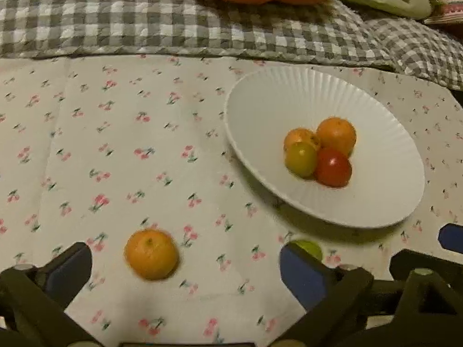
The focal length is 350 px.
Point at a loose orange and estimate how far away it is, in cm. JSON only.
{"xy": [152, 254], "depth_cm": 22.7}
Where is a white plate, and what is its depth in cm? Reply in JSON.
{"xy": [325, 207], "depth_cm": 26.6}
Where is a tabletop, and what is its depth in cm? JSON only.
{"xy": [13, 151], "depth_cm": 29.8}
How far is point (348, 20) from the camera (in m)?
0.499
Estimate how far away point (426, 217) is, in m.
0.303
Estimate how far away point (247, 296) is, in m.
0.236
